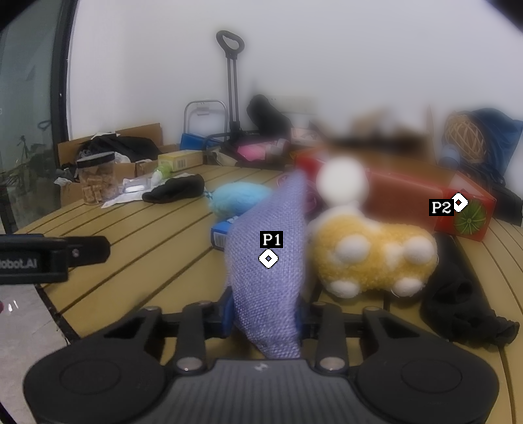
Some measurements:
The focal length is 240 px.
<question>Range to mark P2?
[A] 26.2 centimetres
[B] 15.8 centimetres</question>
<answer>A</answer>
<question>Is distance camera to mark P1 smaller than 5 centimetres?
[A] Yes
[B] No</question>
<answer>B</answer>
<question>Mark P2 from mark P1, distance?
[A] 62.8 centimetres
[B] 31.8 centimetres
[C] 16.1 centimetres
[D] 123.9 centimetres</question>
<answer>B</answer>
